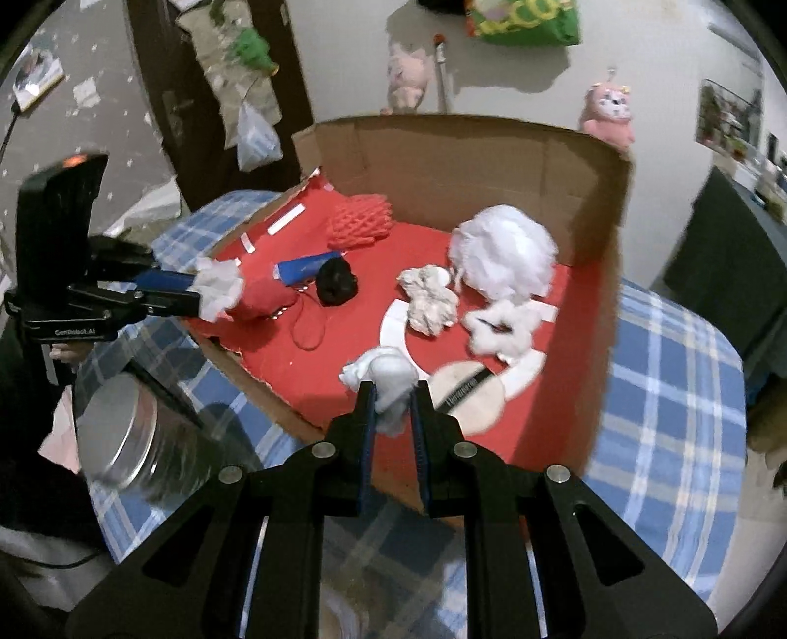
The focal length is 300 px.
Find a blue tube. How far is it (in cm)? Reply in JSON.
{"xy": [305, 266], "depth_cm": 29.8}
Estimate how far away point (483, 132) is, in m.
0.233
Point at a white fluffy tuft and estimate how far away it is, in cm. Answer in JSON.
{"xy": [389, 376], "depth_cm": 12.2}
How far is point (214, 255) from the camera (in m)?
0.286
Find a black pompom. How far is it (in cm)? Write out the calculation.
Location: (337, 283)
Edges: (324, 263), (344, 303)
Apparent span = sqrt((344 - 324)**2 + (303 - 263)**2) = 45 px
Actual span ~ 4.2 cm
Distance = focal length * actual span / apparent span = 300 * 4.2 / 45 = 28.0 cm
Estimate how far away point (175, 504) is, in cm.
9.9
